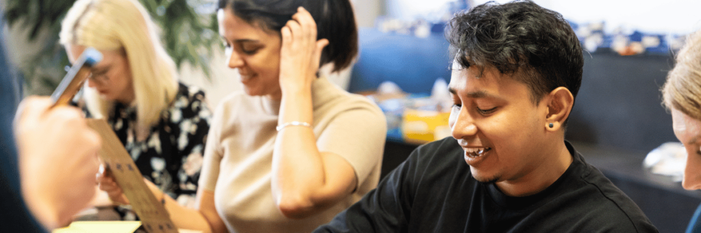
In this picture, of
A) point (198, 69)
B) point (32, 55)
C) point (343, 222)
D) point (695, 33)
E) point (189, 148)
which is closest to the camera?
point (695, 33)

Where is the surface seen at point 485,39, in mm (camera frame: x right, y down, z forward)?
(245, -140, 917)

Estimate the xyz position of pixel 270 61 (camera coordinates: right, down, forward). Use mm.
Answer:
(-219, -152, 1390)

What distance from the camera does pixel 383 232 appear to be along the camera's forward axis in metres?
1.14

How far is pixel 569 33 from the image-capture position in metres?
0.92

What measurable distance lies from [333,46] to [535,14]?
0.67m

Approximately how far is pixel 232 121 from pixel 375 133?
1.53 feet

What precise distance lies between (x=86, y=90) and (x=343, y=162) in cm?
128

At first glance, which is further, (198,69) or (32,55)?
(198,69)

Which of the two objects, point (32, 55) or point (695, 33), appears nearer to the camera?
point (695, 33)

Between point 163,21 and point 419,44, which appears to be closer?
point 163,21

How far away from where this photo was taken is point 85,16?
181 cm

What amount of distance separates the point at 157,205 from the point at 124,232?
245 millimetres

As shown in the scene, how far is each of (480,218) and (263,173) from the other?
2.08ft

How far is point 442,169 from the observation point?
1.14m

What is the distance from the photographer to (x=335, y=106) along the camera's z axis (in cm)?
140

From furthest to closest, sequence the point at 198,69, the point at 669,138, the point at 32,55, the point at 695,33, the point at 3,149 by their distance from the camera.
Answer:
the point at 198,69, the point at 32,55, the point at 669,138, the point at 695,33, the point at 3,149

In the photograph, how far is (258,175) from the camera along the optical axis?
4.65 feet

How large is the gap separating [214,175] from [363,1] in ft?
10.9

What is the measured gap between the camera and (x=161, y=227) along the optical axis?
1101 mm

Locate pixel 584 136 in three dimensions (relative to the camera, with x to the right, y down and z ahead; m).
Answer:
(1.29, 0.11, 2.79)

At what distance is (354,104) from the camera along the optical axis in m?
1.38

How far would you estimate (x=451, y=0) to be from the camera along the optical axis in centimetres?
360
